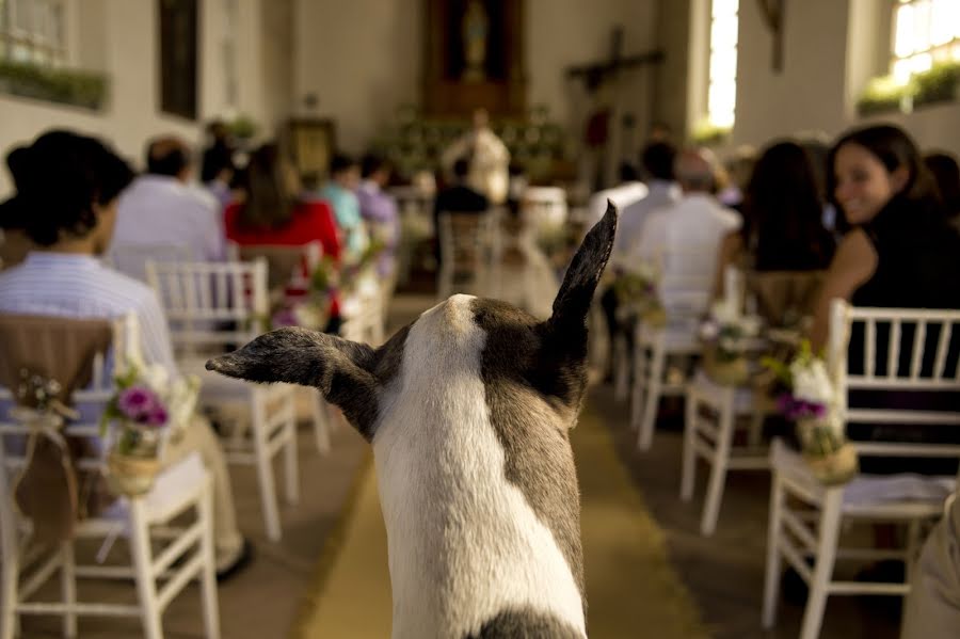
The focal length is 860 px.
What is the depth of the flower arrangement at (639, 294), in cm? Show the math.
Opposite edges: (639, 268), (639, 320)
True span ≈ 23.9 cm
Apparent span = 320 − 268 = 52 px
Depth = focal length × true span ÷ apparent span = 860 × 23.9 ÷ 52 = 395.3 cm
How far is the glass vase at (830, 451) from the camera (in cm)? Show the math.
Opposite edges: (806, 418), (846, 482)
True span ≈ 17.4 cm
Apparent span = √((846 − 806)² + (482 − 418)²) = 75 px
Depth = focal length × true span ÷ apparent span = 860 × 17.4 ÷ 75 = 199.5 cm
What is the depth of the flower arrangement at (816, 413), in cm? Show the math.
Opposite edges: (798, 344), (846, 482)
True span ≈ 34.3 cm
Apparent span = √((846 − 798)² + (482 − 344)²) = 146 px
Depth = focal length × true span ÷ apparent span = 860 × 34.3 ÷ 146 = 202.0 cm
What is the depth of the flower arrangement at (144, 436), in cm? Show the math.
Opposite edges: (161, 365), (123, 495)
True span ≈ 30.2 cm
Apparent span = √((161 − 123)² + (495 − 365)²) = 135 px
Depth = focal length × true span ÷ apparent span = 860 × 30.2 ÷ 135 = 192.4 cm
